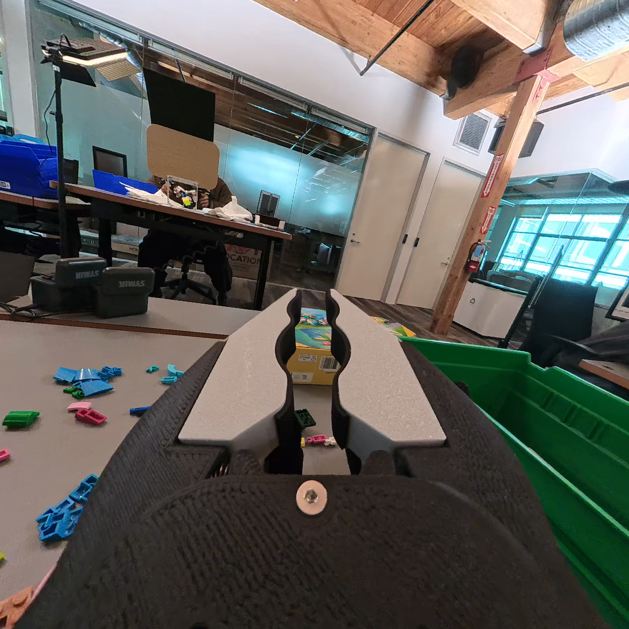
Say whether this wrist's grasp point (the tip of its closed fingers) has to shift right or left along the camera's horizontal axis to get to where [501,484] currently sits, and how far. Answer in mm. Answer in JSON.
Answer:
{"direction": "right", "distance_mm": 39}

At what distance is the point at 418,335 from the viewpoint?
3256 millimetres

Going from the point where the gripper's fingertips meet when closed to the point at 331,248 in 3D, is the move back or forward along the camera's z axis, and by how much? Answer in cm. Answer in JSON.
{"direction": "forward", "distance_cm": 406.5}

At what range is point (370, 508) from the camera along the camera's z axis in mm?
48

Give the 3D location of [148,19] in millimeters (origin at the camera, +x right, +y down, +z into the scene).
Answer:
(-1687, -2991, 2678)

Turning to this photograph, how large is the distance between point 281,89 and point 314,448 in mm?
4109

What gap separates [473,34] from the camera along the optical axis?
3087 mm

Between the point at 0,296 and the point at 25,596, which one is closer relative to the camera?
the point at 25,596

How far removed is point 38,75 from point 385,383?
4.50m

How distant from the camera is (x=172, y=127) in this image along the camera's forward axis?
4.291 ft

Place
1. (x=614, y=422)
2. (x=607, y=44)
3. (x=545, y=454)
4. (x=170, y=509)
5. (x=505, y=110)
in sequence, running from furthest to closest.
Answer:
(x=505, y=110) > (x=607, y=44) > (x=545, y=454) > (x=614, y=422) > (x=170, y=509)

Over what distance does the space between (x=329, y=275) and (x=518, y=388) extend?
4128mm

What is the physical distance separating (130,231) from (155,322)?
3.84 metres

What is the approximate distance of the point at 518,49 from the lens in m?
2.87

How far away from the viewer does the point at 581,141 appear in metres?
3.43

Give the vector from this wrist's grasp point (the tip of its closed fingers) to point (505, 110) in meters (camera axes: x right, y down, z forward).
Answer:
(2.867, -3.055, 3.811)

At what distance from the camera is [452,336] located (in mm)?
3628

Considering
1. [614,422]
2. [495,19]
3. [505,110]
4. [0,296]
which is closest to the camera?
[614,422]

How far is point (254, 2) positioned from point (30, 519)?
4.43 meters

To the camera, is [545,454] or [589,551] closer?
[589,551]

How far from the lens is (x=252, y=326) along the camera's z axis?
10.4 cm

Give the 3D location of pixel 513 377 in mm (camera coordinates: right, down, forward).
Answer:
(258, 82, 342)

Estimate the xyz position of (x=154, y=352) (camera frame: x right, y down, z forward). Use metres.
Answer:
(-0.231, 0.054, 0.380)

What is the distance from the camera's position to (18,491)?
18.4cm

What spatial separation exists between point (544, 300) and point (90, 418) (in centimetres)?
198.3

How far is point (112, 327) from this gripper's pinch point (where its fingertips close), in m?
0.42

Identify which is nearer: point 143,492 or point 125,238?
point 143,492
